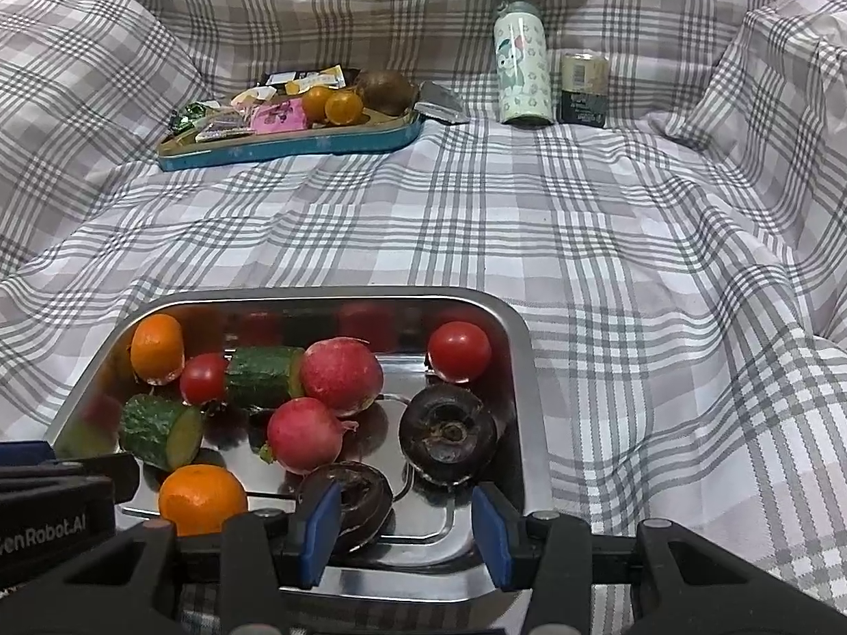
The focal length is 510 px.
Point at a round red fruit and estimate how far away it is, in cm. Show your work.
Location: (457, 352)
Edge pixels: (427, 352), (491, 352)
Span in pixels = 491 - 427 = 64 px
True span ≈ 3.5 cm
Depth = focal length * true span / span in pixels = 510 * 3.5 / 64 = 27.9 cm
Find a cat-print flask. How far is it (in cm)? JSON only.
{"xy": [518, 24], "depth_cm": 50.2}
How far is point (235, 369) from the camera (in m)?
0.255
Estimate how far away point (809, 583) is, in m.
0.107
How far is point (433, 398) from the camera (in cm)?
23.5
